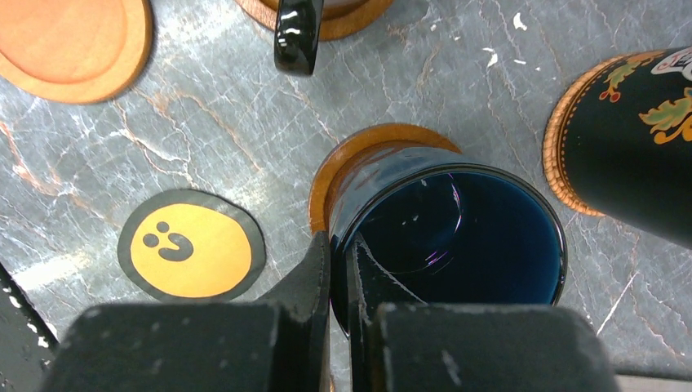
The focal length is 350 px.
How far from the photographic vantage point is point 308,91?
8.17 inches

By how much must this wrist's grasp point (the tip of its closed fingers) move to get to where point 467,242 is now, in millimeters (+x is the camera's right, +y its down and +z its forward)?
(66, 6, 36)

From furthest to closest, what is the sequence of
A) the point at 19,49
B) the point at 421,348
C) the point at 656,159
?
1. the point at 19,49
2. the point at 656,159
3. the point at 421,348

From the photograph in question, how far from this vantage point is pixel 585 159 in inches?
7.97

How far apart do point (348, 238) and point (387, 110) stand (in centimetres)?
12.0

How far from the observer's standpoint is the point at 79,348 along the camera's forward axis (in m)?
0.032

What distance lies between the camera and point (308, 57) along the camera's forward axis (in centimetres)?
12.7

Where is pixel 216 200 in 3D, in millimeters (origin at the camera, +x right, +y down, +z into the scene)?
(-80, 2, 219)

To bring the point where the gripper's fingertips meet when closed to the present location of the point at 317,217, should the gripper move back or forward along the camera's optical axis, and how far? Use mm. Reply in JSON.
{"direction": "forward", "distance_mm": 70}

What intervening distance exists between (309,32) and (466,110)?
131 mm

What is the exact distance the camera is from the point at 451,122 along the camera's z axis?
221 mm

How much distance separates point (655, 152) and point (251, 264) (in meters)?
0.225

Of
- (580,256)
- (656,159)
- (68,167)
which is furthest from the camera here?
(580,256)

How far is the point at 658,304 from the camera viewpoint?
0.279m

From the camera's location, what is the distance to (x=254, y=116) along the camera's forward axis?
209 mm

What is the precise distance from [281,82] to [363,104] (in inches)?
1.98

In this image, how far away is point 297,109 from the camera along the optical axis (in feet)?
0.689

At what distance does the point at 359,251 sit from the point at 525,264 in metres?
0.078

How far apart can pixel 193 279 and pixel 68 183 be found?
0.094 meters

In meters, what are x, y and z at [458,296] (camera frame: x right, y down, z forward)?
(0.056, 0.049, 0.172)

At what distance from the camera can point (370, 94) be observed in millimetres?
211

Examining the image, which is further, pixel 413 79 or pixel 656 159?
pixel 413 79

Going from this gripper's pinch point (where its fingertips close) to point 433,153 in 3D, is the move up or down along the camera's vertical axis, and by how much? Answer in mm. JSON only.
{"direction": "up", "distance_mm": 36}

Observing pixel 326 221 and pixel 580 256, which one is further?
pixel 580 256

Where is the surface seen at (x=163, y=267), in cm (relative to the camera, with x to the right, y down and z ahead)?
(-11.7, 4.5, 22.8)

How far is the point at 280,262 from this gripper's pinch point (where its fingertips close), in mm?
101
